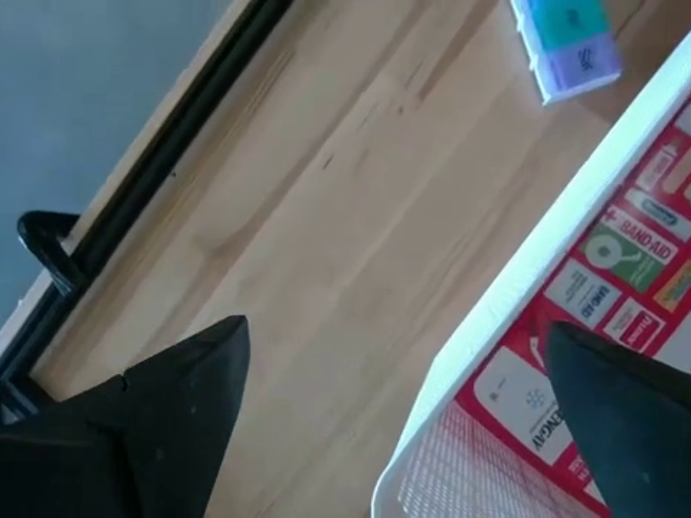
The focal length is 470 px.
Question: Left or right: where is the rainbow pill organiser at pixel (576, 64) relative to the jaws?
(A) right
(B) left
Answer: A

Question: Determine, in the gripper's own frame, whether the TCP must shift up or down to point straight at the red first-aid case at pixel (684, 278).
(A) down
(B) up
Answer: A

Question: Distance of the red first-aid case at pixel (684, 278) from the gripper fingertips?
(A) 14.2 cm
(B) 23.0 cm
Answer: B

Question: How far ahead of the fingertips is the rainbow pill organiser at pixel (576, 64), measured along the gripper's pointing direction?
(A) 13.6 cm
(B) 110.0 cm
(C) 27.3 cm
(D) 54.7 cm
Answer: C

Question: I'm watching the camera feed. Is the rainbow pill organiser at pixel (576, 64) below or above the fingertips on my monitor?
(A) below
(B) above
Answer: B

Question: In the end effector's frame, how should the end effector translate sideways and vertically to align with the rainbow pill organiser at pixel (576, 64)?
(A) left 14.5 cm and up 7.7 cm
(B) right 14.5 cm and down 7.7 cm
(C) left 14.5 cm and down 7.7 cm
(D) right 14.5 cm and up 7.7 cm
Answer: D

